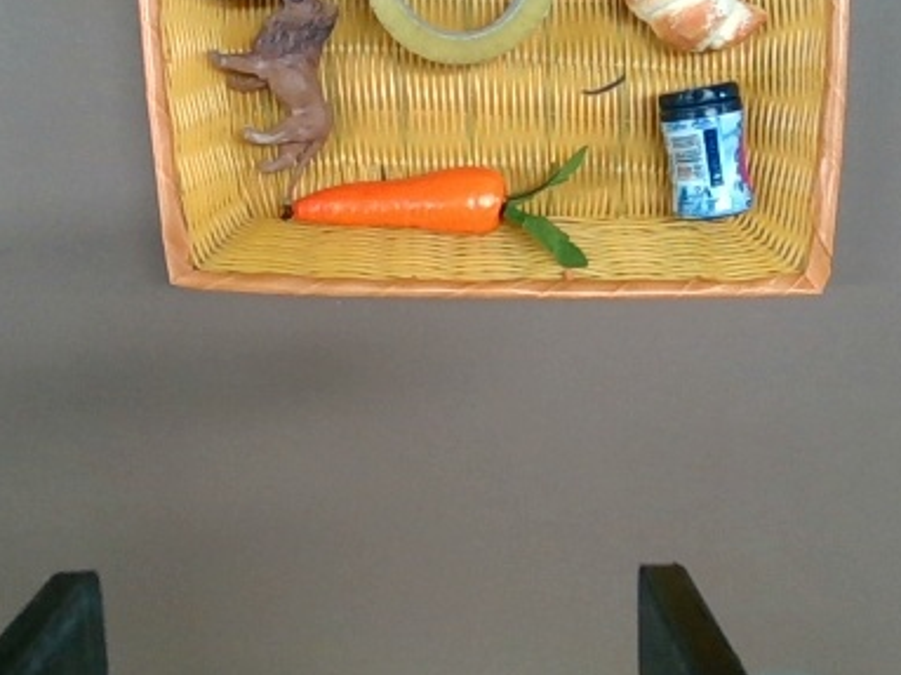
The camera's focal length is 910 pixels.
1. The gripper should point straight at the small dark jar. How far must it move in each in-plane direction (cm)? Round it. Write numbers in words.
right seventeen centimetres / up eight centimetres
2. In this image, is the brown toy animal less than 30 centimetres from the tips of the fingers? True or false?
false
3. Determine whether the orange carrot is within 20 centimetres of the end-effector fingertips. True or false?
false
